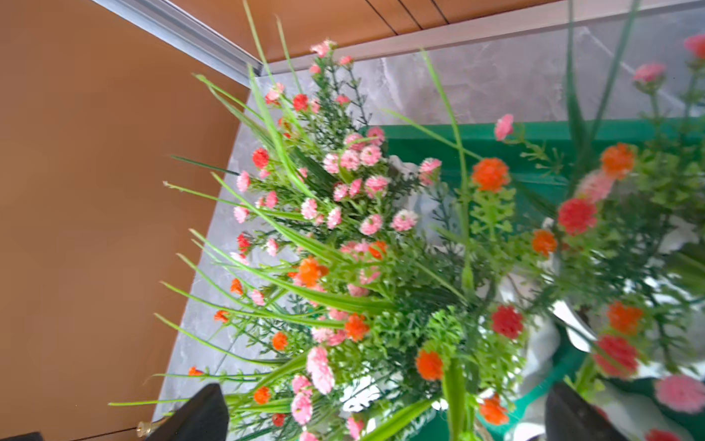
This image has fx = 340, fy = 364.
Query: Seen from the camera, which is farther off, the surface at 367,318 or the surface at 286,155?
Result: The surface at 286,155.
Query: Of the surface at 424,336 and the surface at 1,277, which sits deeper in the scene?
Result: The surface at 1,277.
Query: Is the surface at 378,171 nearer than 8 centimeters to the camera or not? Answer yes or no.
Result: No.
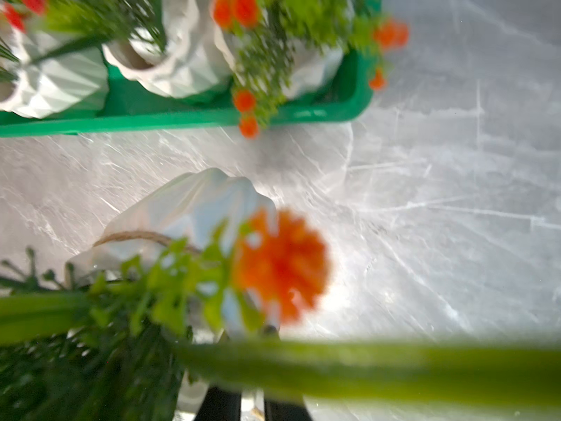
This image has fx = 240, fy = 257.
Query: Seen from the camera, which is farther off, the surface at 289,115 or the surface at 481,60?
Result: The surface at 481,60.
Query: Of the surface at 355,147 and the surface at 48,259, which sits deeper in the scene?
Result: The surface at 48,259.
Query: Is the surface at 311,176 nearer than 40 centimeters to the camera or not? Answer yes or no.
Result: Yes.
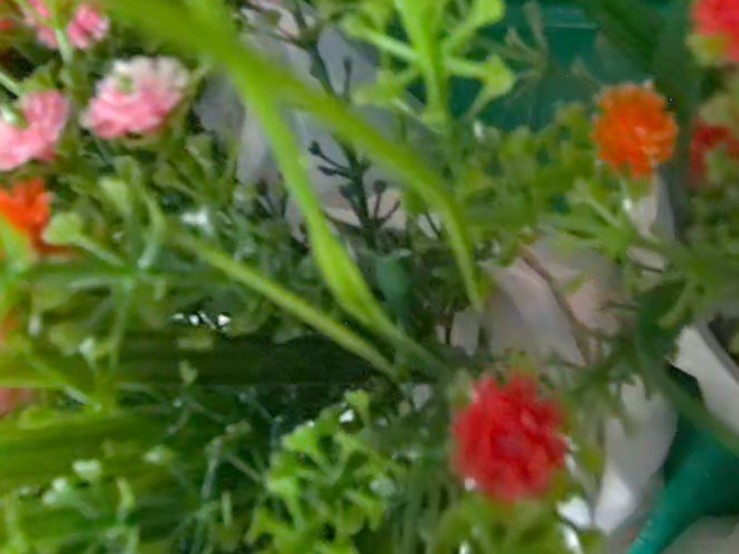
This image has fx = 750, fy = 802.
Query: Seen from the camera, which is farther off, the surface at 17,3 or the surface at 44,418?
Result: The surface at 17,3.
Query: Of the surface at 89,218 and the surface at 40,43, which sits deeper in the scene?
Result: The surface at 40,43.
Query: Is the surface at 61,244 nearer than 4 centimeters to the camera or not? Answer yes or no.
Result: No.
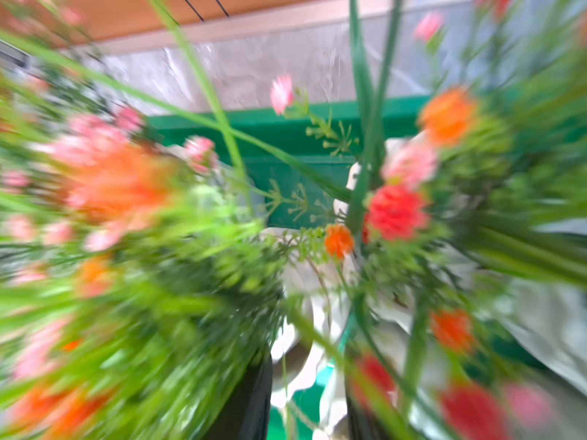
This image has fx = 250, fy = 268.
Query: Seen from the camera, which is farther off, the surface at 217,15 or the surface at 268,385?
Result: The surface at 217,15.
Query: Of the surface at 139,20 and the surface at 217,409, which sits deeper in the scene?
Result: The surface at 139,20.
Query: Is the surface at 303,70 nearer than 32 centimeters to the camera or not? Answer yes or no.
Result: Yes.
